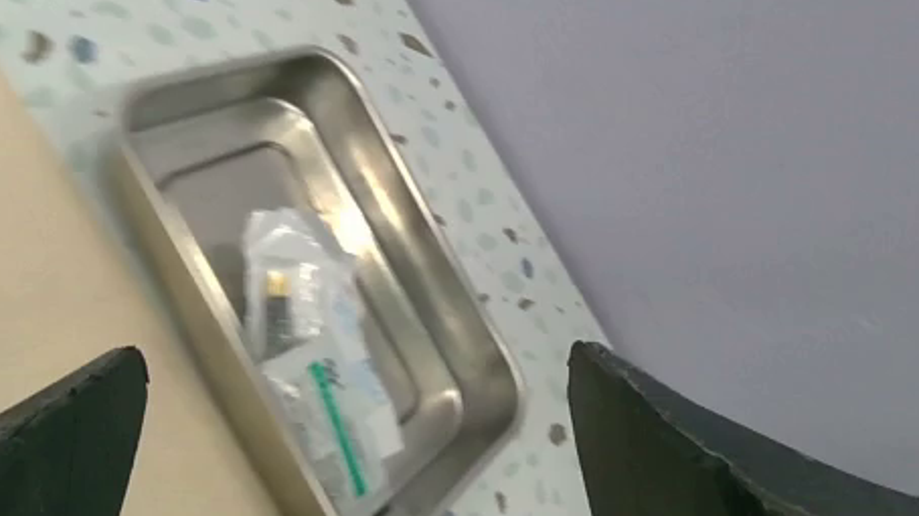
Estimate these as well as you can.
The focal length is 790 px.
| physical length of the tray | 238 millimeters |
